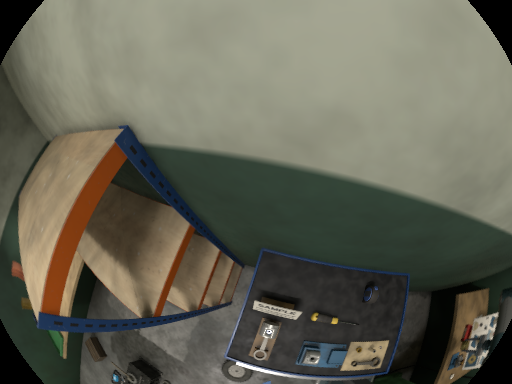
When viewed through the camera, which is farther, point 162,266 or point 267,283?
point 267,283

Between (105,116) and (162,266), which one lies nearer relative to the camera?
(105,116)

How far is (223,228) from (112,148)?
1.401 feet

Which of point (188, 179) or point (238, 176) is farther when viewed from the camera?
point (188, 179)

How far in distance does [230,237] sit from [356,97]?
62.8 centimetres

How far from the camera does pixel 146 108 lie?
0.186m

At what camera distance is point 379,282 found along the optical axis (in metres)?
0.496

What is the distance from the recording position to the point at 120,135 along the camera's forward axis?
0.215 metres

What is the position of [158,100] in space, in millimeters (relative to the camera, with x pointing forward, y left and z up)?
(170, 122, 114)

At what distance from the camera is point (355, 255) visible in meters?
0.427

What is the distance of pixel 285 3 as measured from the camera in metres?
0.064

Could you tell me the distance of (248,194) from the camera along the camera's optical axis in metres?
0.305

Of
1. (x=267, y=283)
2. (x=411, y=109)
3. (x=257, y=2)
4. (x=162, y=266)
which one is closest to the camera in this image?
(x=257, y=2)

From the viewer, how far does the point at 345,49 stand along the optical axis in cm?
8.0

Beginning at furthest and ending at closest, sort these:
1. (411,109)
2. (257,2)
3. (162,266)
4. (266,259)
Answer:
1. (266,259)
2. (162,266)
3. (411,109)
4. (257,2)

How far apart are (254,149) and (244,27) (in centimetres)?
13.7

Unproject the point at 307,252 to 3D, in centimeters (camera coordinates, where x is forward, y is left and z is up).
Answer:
(52.0, -16.8, -19.7)

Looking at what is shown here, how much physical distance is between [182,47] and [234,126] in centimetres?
10.3

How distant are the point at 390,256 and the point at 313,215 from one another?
0.326 metres

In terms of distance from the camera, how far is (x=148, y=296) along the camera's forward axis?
38.2 centimetres

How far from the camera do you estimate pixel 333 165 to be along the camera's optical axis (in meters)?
0.183

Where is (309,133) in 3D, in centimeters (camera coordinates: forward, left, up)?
(15.8, -5.3, 5.8)

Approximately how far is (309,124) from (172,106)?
16.0 centimetres
